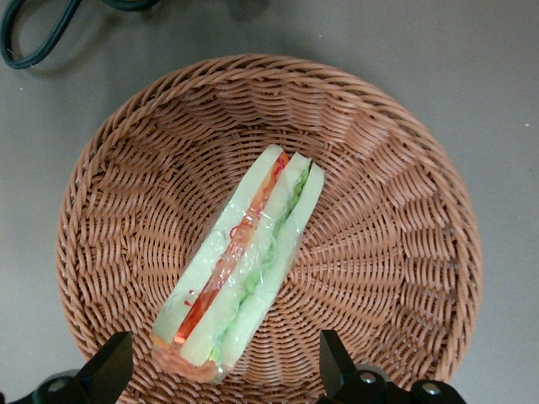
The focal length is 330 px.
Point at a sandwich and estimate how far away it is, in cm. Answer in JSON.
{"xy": [243, 269], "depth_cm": 19.8}
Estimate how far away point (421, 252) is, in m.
0.235
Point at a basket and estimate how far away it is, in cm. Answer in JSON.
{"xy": [387, 202], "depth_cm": 24.5}
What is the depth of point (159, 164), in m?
0.250
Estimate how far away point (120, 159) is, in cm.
22.8
